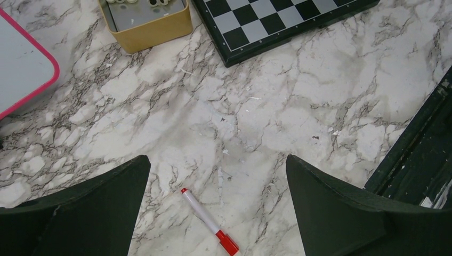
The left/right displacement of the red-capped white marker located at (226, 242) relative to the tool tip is 0.6 cm to the right.
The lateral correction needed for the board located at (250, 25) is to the right.
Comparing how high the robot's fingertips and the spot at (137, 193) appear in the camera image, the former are higher.
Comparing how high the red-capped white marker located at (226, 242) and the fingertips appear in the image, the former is lower.
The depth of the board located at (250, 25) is 35.4 cm.
